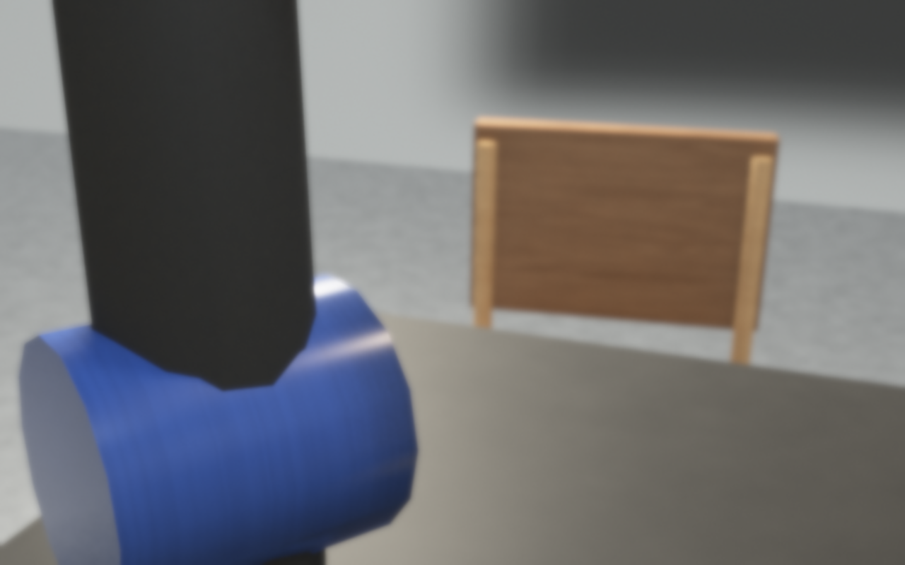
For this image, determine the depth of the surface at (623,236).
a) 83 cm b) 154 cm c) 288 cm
b)
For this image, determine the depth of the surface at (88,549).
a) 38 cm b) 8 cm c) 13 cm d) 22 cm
a)
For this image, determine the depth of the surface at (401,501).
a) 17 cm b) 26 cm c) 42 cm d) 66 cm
c)
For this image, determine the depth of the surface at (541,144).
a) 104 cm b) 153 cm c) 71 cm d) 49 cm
b)
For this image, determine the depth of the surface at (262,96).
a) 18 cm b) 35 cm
b)
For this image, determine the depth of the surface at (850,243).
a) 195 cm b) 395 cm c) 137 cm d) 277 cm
b)
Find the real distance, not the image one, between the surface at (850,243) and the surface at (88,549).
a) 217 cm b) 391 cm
b)
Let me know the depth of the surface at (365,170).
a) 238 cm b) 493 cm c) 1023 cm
b)
